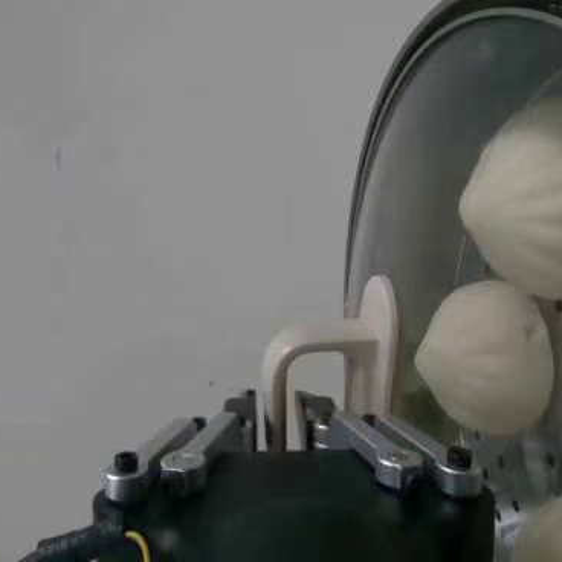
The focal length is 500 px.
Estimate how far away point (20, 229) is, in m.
0.480
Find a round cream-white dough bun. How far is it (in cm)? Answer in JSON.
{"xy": [484, 364], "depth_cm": 23.0}
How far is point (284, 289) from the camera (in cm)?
50.1
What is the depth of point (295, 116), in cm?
47.5
